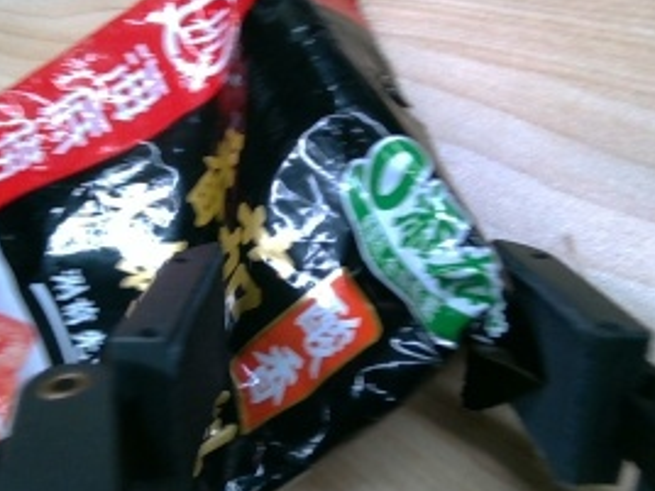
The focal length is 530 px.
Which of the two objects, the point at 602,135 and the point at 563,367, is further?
the point at 602,135

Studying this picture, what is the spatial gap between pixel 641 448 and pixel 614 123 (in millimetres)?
78

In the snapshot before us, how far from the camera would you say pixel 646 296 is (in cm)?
10.2

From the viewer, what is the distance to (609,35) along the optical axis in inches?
5.02

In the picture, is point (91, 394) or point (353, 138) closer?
point (91, 394)

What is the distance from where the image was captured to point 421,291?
8.0 centimetres

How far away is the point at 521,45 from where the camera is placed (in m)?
0.135

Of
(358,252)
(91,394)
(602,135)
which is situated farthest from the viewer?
(602,135)

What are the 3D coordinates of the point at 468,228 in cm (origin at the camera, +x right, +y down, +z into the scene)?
(2.1, -0.3, 8.0)

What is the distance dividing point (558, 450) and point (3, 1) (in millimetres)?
297

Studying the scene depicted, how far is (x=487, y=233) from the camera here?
0.118 m

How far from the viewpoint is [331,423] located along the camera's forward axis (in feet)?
0.281

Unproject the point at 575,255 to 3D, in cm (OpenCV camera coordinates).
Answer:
(5.1, 0.2, 11.0)

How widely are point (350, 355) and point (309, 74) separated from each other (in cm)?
5.1

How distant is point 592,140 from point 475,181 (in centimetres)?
2.6

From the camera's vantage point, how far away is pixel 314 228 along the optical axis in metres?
0.090

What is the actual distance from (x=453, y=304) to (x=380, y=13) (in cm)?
11.0

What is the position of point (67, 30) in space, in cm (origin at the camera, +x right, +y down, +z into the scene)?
(-10.9, -9.0, 21.8)

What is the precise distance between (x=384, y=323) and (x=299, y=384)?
0.72 inches

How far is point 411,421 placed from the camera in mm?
109

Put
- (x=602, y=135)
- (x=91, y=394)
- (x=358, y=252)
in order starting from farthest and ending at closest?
(x=602, y=135) → (x=358, y=252) → (x=91, y=394)

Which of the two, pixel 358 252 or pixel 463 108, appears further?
pixel 463 108

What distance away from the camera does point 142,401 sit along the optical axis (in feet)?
0.218
